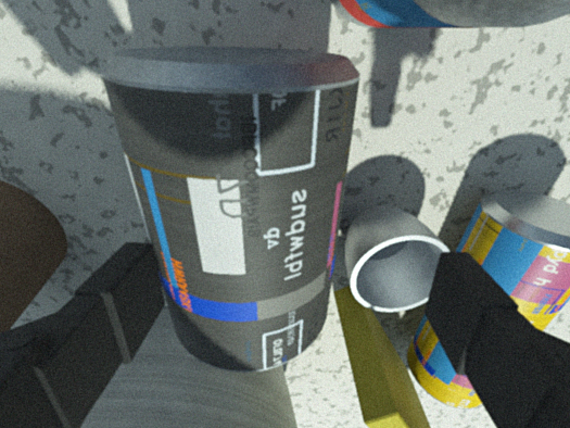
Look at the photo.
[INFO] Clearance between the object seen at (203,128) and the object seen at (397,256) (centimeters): 1.0
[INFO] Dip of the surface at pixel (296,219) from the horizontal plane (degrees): 26
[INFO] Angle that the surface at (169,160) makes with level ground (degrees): 25
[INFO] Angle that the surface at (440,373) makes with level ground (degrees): 52
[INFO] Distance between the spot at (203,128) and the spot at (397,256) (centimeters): 14.4
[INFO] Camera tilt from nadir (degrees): 31
